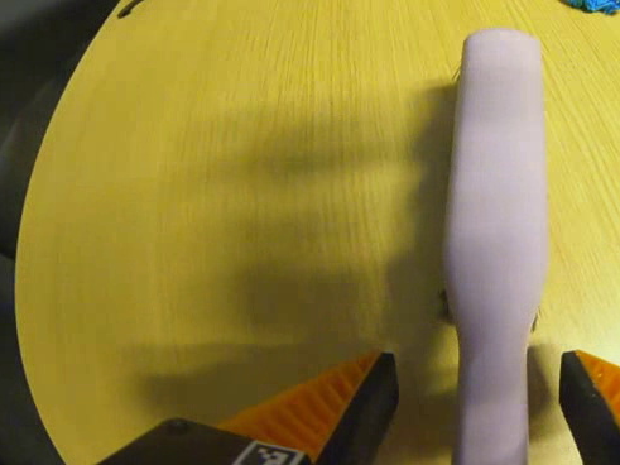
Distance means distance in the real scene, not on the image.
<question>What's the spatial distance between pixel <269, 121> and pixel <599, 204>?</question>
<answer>184 mm.</answer>
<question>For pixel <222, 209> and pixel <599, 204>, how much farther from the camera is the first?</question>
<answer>73 mm.</answer>
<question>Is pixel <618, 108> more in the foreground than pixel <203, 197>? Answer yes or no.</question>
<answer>Yes.</answer>
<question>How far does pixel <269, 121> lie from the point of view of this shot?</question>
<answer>228 mm.</answer>
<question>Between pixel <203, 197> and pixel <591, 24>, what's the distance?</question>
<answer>268 mm.</answer>
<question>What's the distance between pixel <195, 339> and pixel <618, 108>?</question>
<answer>265 mm.</answer>
